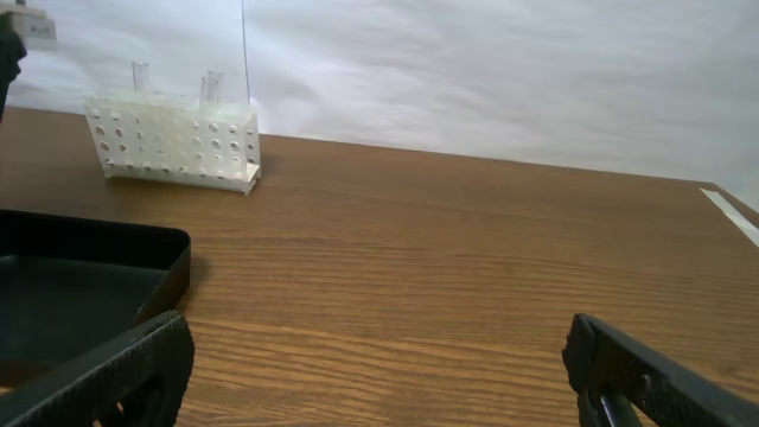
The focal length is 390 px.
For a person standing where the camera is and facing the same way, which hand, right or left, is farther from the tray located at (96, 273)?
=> Right.
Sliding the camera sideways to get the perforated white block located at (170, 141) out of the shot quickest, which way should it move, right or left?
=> Right.
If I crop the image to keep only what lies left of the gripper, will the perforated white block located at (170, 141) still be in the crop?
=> Yes.
